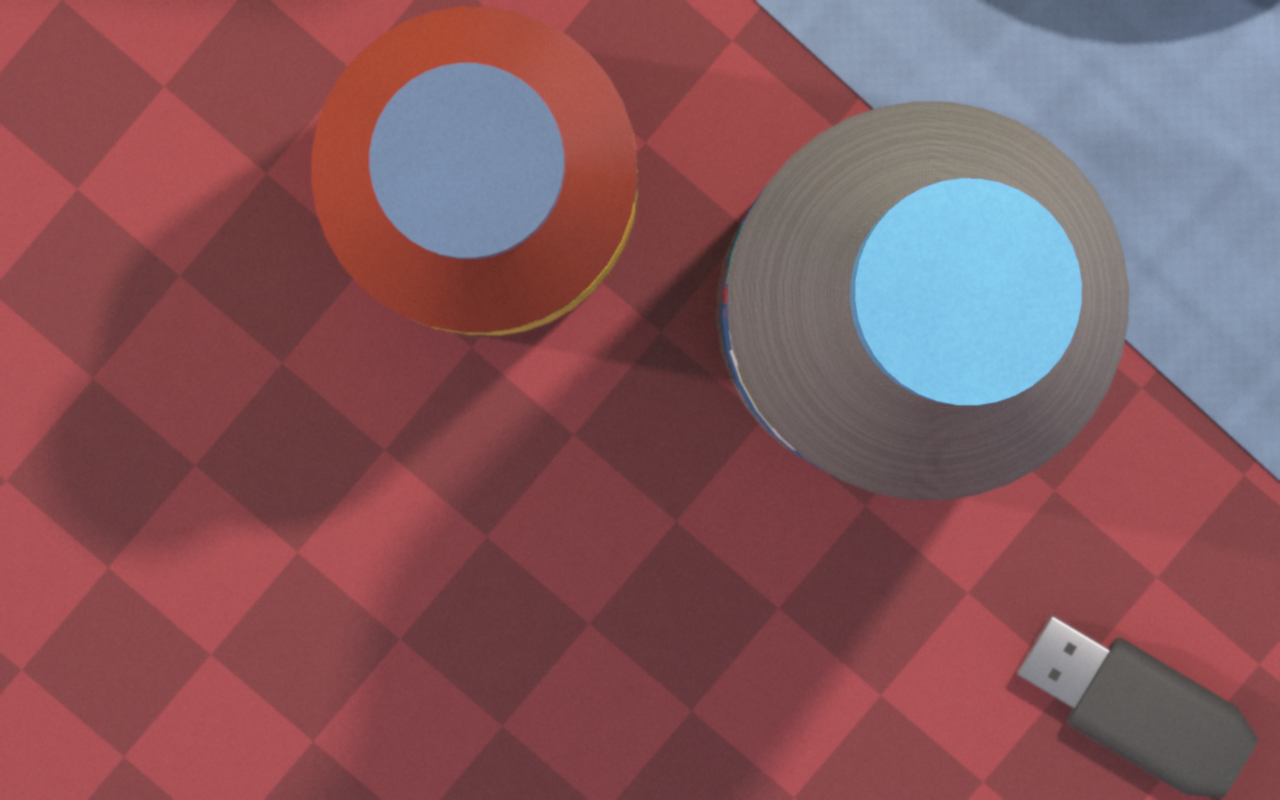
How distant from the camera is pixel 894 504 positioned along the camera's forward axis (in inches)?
36.23

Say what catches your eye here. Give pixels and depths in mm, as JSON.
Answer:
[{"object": "plug", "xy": [1142, 709], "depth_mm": 912}]

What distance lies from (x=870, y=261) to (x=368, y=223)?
15.5 centimetres

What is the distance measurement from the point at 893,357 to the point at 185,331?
0.259 metres

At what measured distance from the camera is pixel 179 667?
920 millimetres

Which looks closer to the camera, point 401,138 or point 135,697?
point 401,138

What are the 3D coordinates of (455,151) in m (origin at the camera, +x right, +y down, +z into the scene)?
(-0.028, -0.038, 0.802)

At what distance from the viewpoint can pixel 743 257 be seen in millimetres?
777

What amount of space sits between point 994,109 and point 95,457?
170 millimetres

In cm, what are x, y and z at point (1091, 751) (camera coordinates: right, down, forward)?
(8.0, 6.2, 92.1)

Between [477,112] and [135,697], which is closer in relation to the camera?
[477,112]

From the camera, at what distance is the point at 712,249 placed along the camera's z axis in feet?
3.018

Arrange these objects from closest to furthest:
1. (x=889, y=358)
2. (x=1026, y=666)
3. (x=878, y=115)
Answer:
(x=889, y=358) → (x=878, y=115) → (x=1026, y=666)

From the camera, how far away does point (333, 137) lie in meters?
0.832

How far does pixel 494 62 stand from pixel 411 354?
0.363 feet

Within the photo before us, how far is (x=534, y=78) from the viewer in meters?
0.821

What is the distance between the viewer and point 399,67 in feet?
2.708

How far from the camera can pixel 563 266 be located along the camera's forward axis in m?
0.829
